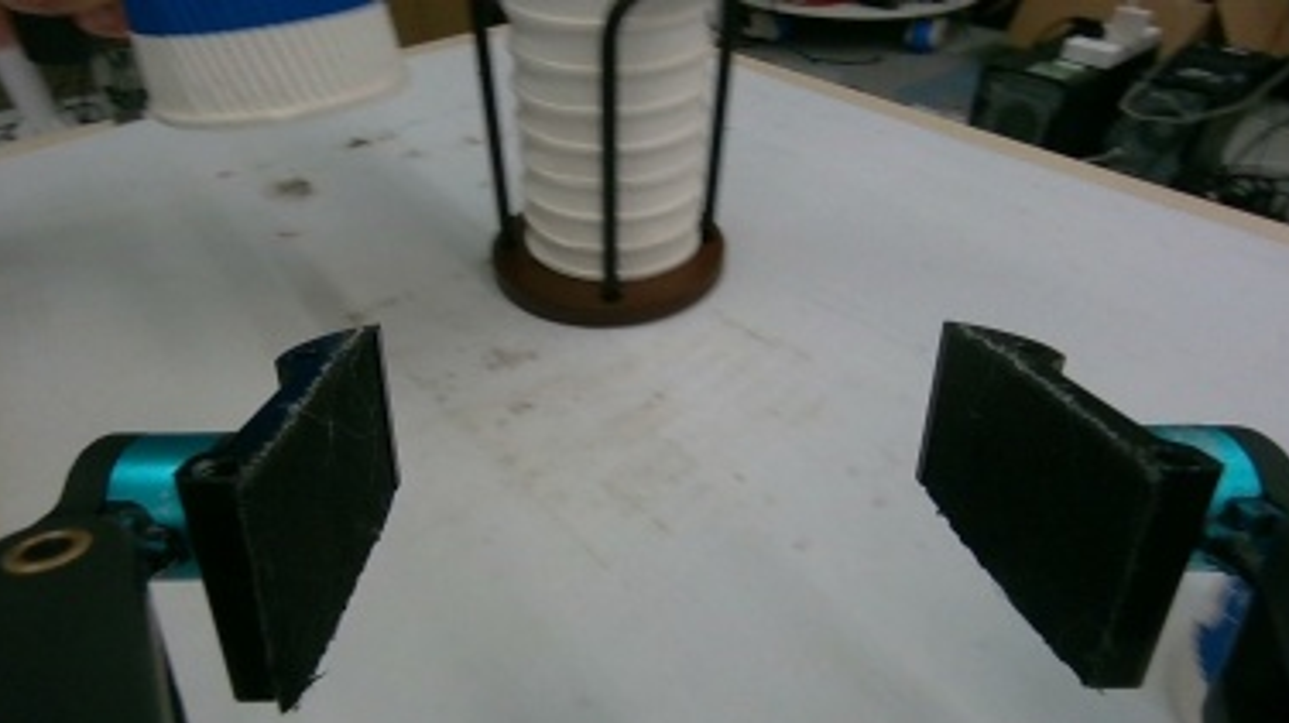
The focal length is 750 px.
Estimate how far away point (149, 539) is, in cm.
7.6
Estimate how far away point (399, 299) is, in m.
0.330
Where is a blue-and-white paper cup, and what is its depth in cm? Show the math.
Pixel: (248, 59)
Endpoints: (142, 63), (399, 63)
Size in pixels = 399 − 142 = 257 px
Real size ≈ 6.8 cm
Depth = focal length × real size / size in pixels = 750 × 6.8 / 257 = 19.8 cm
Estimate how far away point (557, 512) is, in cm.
23.6
